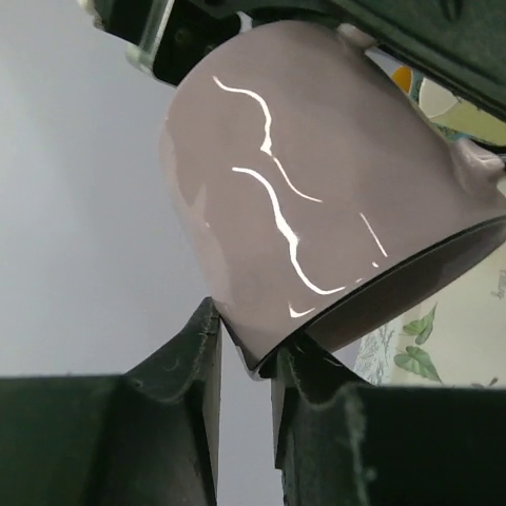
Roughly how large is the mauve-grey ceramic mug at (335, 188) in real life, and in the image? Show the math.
True span ≈ 11.4 cm
Edge pixels: (253, 30), (401, 312)
Span in the image = √((401 − 253)² + (312 − 30)²) = 318 px
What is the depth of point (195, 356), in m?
0.09
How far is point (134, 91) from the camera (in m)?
0.52
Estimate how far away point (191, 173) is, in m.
0.12
